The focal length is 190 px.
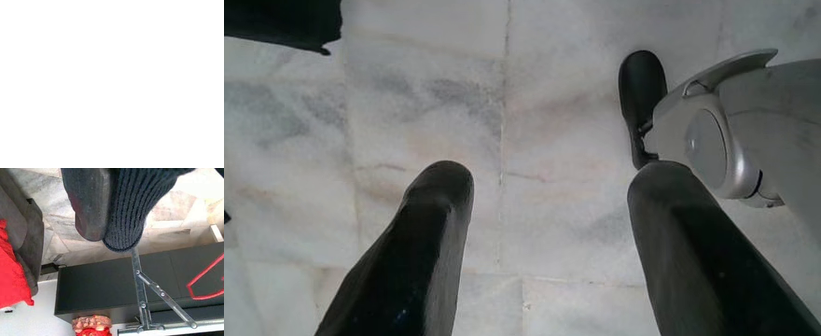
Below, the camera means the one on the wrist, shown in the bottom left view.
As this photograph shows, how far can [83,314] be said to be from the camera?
109.3cm

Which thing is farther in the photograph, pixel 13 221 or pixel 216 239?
pixel 216 239

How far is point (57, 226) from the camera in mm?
1223

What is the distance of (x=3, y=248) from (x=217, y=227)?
1295mm

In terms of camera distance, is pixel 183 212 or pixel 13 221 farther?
pixel 183 212

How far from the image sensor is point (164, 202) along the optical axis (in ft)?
3.624

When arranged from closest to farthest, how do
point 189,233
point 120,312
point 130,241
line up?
point 130,241, point 120,312, point 189,233

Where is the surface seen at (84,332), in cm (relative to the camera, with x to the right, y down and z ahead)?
(-16.0, 47.5, 109.2)

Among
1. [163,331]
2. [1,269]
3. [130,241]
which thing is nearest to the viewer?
[130,241]

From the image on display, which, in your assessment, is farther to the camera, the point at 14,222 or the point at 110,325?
the point at 110,325

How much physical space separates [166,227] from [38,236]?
822 mm

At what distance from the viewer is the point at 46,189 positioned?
3.243 feet

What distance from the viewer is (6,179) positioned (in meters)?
0.792

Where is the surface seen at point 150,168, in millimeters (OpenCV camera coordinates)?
(15, -33, 74)

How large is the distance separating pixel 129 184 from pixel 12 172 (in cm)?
101.8

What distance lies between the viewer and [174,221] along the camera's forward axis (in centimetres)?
123.7

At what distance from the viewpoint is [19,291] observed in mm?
705

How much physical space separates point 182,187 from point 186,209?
6.96 inches

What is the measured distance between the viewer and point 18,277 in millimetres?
688

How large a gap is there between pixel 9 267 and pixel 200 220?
1.143 m

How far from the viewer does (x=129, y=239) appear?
8.8 cm

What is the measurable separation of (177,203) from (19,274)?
926 mm

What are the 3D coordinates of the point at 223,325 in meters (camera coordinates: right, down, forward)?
(0.227, 0.149, 0.388)
